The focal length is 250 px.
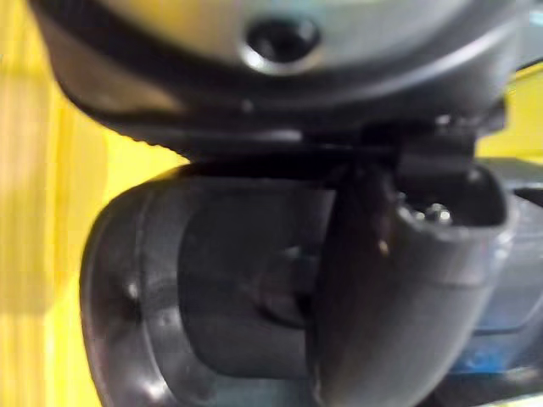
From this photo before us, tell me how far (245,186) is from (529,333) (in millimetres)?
156

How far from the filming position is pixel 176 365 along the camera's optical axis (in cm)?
10.9

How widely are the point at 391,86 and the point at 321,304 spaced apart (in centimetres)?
6.0

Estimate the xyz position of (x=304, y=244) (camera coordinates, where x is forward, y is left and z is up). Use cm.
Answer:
(9.1, -0.8, -1.0)

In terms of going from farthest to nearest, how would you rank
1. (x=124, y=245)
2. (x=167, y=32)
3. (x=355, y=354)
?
(x=124, y=245) > (x=355, y=354) > (x=167, y=32)

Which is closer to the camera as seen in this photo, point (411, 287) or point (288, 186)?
point (411, 287)

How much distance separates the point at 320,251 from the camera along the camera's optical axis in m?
0.090

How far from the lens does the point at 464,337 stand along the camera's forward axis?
53 millimetres

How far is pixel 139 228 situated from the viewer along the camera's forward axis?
90 millimetres

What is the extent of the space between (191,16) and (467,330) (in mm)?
77

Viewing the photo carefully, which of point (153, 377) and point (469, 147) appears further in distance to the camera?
point (153, 377)

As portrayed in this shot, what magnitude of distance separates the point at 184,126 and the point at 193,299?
0.072 metres

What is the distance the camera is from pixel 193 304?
4.03 inches

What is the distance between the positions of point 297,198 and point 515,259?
0.098 meters

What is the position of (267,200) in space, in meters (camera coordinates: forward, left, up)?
(0.086, 0.005, 0.005)

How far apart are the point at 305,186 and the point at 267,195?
0.043 feet

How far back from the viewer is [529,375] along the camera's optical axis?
129mm

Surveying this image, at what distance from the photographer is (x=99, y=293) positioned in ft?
0.290

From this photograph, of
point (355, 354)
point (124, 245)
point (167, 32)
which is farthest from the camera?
point (124, 245)

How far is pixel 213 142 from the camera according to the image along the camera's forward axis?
61 millimetres

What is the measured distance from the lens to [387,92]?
0.048 m

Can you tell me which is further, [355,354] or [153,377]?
[153,377]

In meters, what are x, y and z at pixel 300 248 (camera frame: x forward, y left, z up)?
(0.092, -0.007, -0.012)
